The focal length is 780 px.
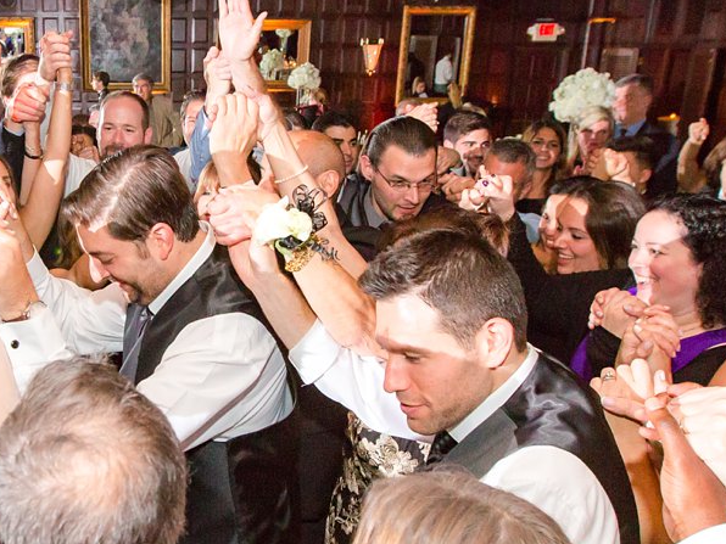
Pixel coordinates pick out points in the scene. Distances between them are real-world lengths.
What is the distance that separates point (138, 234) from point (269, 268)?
0.42 meters

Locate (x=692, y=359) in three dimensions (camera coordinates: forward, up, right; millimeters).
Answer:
(2777, -279, 956)

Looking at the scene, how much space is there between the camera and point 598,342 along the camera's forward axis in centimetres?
283

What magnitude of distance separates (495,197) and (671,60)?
8.98 m

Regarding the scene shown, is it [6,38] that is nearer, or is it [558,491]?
[558,491]

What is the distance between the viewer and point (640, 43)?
12.5 m

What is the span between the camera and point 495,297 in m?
1.77

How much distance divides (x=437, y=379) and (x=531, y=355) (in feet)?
0.77

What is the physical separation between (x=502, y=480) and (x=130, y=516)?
0.88 metres

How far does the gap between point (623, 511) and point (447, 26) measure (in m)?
13.2

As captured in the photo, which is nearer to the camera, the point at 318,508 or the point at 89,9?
the point at 318,508

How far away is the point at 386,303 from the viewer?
1.77m

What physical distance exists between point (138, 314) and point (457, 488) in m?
1.60

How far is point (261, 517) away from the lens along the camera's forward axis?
2.17 m

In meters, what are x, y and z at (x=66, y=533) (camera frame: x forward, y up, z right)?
(0.91, -0.33, -0.37)

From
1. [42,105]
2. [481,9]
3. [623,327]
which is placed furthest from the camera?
[481,9]

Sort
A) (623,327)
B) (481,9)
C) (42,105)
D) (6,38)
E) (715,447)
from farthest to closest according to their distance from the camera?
1. (481,9)
2. (6,38)
3. (42,105)
4. (623,327)
5. (715,447)

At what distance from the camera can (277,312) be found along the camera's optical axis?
228 cm

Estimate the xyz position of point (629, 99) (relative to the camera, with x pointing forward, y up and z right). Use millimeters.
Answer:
(7818, 1491, 2165)

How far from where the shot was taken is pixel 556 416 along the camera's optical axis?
1.75 m

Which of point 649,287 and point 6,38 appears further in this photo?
point 6,38

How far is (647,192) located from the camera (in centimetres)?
699

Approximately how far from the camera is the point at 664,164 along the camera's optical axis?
8.69 m
